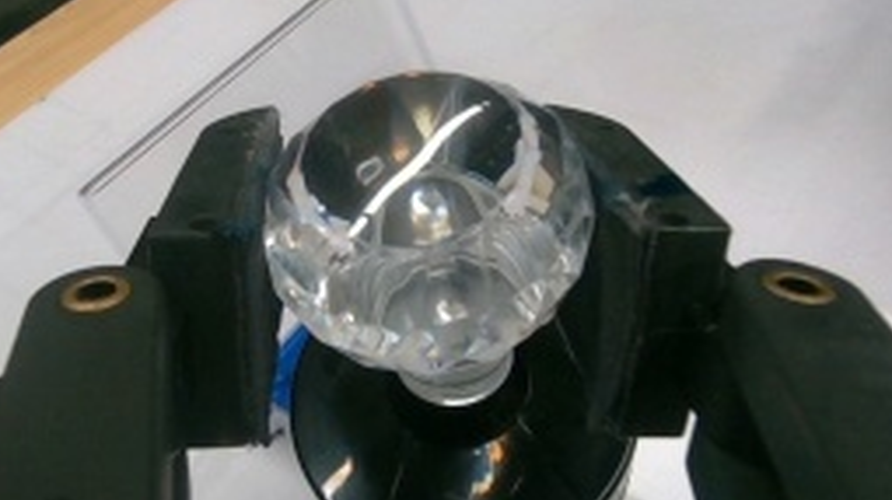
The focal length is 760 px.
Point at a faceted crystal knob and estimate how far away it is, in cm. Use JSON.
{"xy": [428, 197], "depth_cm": 9.2}
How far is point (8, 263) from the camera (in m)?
0.318
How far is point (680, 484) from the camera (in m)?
0.224
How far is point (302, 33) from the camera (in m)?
0.252
